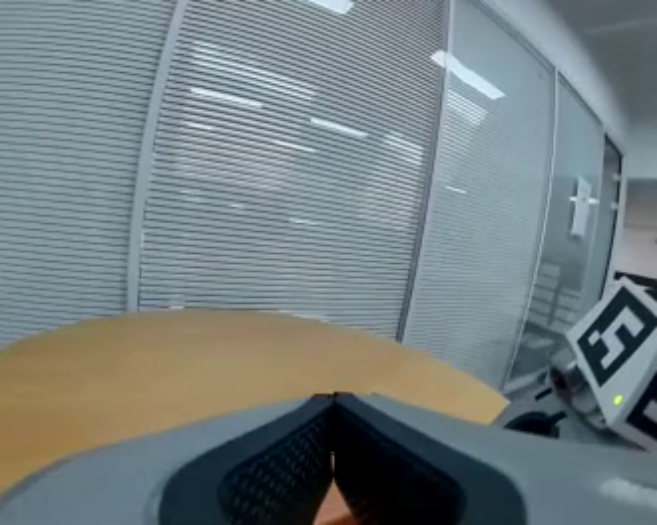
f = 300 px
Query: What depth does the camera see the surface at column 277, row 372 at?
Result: 60.1 centimetres.
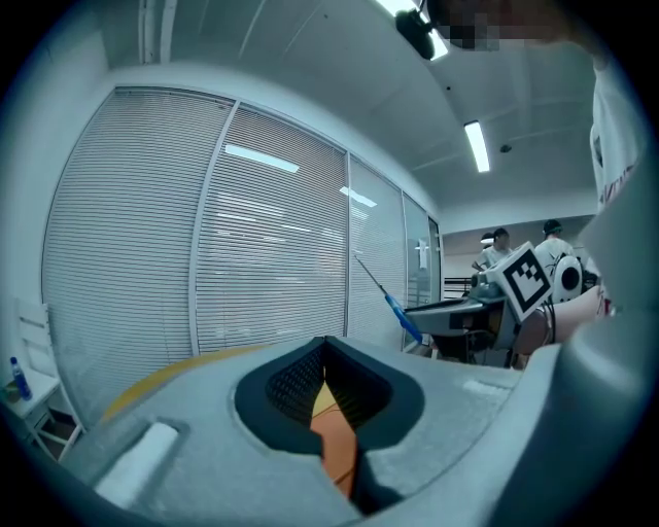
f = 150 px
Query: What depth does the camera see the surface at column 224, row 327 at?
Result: 75.7 centimetres.
